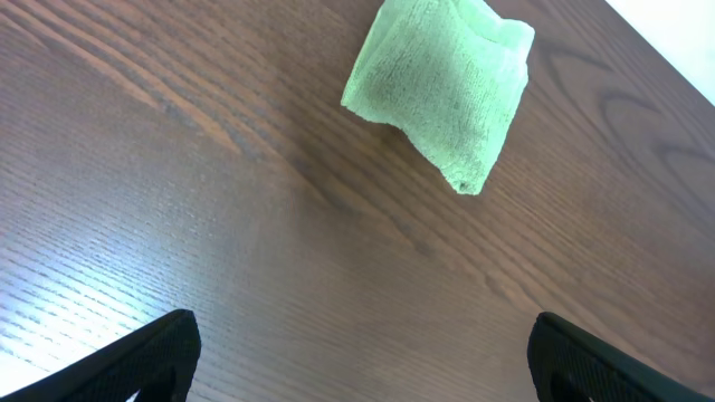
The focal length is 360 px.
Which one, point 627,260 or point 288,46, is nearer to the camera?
point 288,46

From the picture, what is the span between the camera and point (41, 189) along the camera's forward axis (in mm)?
229

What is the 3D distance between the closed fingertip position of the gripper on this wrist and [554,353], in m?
0.047

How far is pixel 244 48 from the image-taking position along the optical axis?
27.2 centimetres

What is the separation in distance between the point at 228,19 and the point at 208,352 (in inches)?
9.62

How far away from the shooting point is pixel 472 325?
331 mm

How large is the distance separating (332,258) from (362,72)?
0.145 m

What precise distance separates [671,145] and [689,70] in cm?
9.7

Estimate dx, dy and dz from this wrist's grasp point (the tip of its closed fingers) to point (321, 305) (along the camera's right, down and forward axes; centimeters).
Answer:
(-3.0, 4.8, 19.1)

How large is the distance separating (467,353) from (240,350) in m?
0.198

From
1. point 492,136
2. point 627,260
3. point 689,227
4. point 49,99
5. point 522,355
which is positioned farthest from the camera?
point 689,227

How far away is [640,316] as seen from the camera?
40.6 cm

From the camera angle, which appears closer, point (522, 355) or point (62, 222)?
point (62, 222)

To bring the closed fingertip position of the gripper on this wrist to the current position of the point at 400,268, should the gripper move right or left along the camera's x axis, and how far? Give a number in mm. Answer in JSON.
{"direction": "right", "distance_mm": 35}

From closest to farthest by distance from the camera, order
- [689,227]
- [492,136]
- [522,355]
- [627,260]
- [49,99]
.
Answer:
[49,99]
[492,136]
[522,355]
[627,260]
[689,227]

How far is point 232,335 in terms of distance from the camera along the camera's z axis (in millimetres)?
264

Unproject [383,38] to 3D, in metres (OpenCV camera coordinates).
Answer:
(0.018, -0.126, 0.280)

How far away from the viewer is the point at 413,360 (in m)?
0.311

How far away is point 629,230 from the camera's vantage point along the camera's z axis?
403 millimetres

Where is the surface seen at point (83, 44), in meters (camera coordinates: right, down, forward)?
(-0.184, -0.104, 0.238)

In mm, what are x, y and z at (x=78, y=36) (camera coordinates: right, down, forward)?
(-187, -109, 237)

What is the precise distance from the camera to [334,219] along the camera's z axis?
29.1 centimetres

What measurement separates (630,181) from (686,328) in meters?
0.197

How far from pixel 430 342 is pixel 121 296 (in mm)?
242

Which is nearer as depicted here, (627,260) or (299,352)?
(299,352)

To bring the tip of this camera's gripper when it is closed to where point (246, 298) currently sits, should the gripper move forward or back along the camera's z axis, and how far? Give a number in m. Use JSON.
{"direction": "forward", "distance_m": 0.173}

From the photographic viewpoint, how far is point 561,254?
1.210 ft
